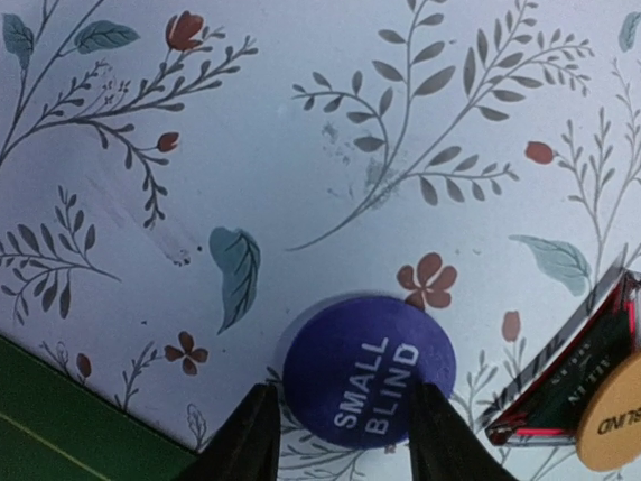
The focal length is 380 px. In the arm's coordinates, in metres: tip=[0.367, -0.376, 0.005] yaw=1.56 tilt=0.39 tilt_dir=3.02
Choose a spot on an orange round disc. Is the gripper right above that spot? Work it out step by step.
Orange round disc: pixel (631, 407)
Spot straight below the gripper: (344, 400)
Offset right in the picture ≈ 0.092 m
Offset up in the picture ≈ -0.013 m
Picture right, in the arm's axes = (cos(yaw), sin(yaw)) = (cos(1.56), sin(1.56)) = (0.011, 1.000)
Picture up, in the arm's axes = (-sin(yaw), cos(yaw)) = (-1.000, 0.011)
Move = offset right × picture right + offset up × picture up = 0.092 × (0.011, 1.000) + (-0.013) × (-1.000, 0.011) = (0.014, 0.092) m
Goal = tip + move = (0.367, -0.376) + (0.014, 0.092) = (0.381, -0.284) m
Distance to move = √(0.014² + 0.092²) = 0.093 m
Lined up (within 0.02 m)? 0.093 ≥ 0.02, so no
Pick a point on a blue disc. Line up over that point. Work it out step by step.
Blue disc: pixel (358, 358)
Spot straight below the gripper: (344, 400)
Offset right in the picture ≈ 0.004 m
Offset up in the picture ≈ 0.014 m
Picture right, in the arm's axes = (cos(yaw), sin(yaw)) = (cos(1.56), sin(1.56)) = (0.011, 1.000)
Picture up, in the arm's axes = (-sin(yaw), cos(yaw)) = (-1.000, 0.011)
Move = offset right × picture right + offset up × picture up = 0.004 × (0.011, 1.000) + 0.014 × (-1.000, 0.011) = (-0.014, 0.004) m
Goal = tip + move = (0.367, -0.376) + (-0.014, 0.004) = (0.353, -0.372) m
Distance to move = √((-0.014)² + 0.004²) = 0.015 m
Lined up to begin with (within 0.02 m)? 0.015 < 0.02, so yes
